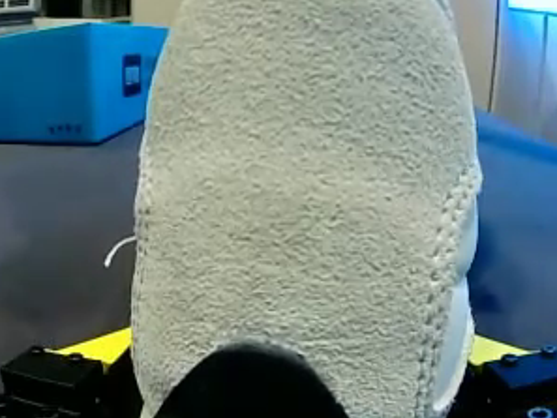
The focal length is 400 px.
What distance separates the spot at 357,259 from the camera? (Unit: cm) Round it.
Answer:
The depth is 6 cm.
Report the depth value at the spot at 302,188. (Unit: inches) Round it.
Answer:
Roughly 2 in from the viewpoint.
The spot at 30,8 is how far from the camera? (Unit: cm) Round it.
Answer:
Its depth is about 240 cm.
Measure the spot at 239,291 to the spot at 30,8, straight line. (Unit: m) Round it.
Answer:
Approximately 3.44 m.
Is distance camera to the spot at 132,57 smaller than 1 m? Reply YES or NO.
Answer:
YES
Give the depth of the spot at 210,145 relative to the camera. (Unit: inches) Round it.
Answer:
2 in or so.
